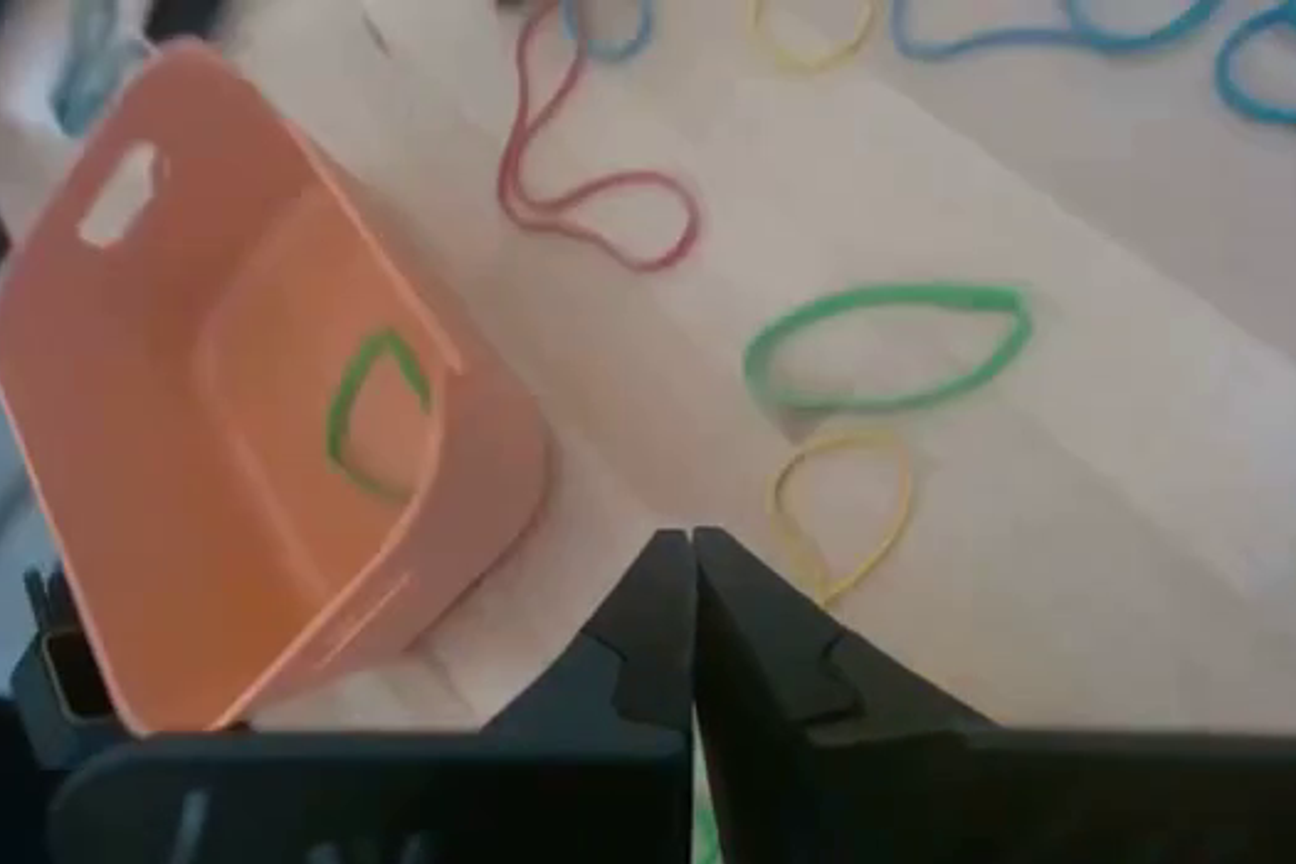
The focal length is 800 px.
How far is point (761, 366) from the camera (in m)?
0.239
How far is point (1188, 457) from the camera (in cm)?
18.8
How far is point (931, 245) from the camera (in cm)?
22.1
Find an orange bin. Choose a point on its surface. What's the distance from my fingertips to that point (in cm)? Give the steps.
Where the fingertips would meet: at (692, 578), depth ≈ 10.9 cm
Orange bin: at (275, 418), depth ≈ 32.7 cm
Forward = object depth − fingertip depth = 32.7 − 10.9 = 21.8 cm
Right of the fingertips ≈ -15.0 cm
Down from the fingertips ≈ -2.8 cm
Total distance = √(forward² + right² + down²) = √(21.8² + (-15.0)² + (-2.8)²) = 26.6 cm
